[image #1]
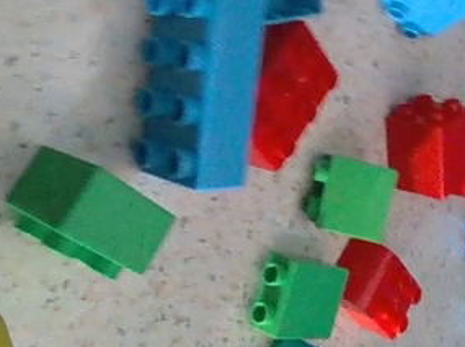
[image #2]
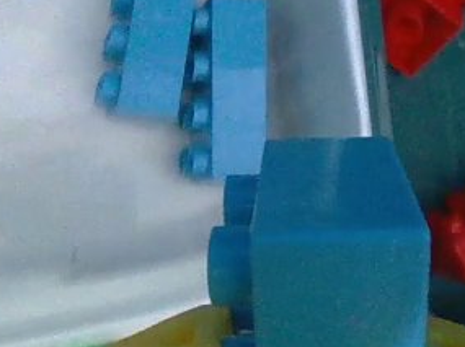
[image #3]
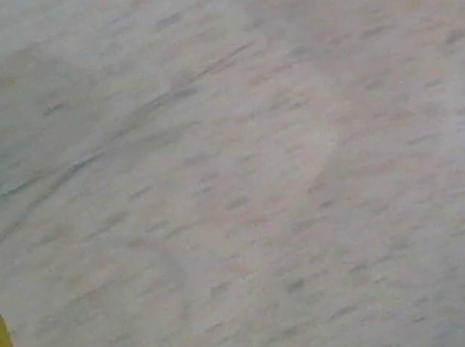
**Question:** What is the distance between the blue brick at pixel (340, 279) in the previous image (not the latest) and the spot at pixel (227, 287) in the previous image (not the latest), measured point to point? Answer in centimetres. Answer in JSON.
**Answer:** {"answer_cm": 2.3}

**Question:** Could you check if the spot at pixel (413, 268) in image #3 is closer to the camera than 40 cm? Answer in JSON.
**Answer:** {"answer": true}

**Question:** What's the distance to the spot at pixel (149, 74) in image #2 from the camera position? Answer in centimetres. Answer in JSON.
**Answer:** {"answer_cm": 20.4}

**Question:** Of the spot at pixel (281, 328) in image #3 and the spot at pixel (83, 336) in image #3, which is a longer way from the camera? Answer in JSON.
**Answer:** {"answer": "spot at pixel (281, 328) in image #3"}

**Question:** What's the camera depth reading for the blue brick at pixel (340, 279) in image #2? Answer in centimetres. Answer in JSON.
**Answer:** {"answer_cm": 5.9}

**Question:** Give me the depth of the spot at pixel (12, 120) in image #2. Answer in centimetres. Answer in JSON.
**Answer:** {"answer_cm": 22.3}

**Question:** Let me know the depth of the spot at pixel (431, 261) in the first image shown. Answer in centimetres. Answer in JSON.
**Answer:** {"answer_cm": 36.6}

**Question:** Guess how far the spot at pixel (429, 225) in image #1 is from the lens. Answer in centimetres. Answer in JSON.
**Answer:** {"answer_cm": 35.8}

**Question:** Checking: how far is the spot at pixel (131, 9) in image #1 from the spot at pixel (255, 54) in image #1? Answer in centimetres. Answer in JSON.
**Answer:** {"answer_cm": 4.1}

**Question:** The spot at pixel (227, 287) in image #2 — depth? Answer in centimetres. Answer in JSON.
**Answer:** {"answer_cm": 7.8}

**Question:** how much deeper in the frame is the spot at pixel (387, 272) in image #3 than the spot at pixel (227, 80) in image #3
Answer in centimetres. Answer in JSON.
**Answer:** {"answer_cm": 5.2}

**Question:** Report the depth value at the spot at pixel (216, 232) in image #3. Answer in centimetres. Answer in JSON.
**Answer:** {"answer_cm": 18.9}

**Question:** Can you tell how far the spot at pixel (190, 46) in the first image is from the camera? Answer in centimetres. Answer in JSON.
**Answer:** {"answer_cm": 18.5}

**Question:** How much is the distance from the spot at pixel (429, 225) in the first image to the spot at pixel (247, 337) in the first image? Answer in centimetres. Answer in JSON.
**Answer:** {"answer_cm": 14.3}

